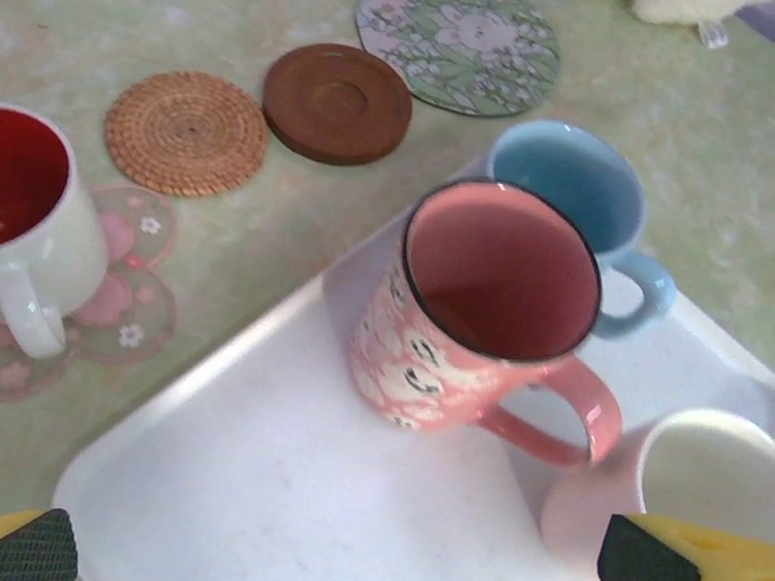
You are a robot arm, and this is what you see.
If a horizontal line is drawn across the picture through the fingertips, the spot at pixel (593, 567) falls below it.
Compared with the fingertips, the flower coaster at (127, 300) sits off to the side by 122 mm left.
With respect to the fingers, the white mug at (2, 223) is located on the left.
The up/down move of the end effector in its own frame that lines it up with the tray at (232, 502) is 140 mm down.
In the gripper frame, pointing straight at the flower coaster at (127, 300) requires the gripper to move down.
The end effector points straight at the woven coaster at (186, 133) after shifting 104 mm left and 11 mm up.
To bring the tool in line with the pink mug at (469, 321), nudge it right.
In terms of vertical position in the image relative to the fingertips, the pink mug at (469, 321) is further up.
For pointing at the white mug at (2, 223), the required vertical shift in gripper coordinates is down.
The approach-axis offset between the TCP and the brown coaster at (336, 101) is 362 mm.
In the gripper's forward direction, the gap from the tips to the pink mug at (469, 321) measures 209 mm.
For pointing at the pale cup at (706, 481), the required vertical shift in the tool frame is down.
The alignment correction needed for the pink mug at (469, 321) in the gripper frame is 74 mm right and 73 mm down.
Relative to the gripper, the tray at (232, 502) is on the left.
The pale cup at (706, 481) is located 244 mm from the end effector's fingertips.
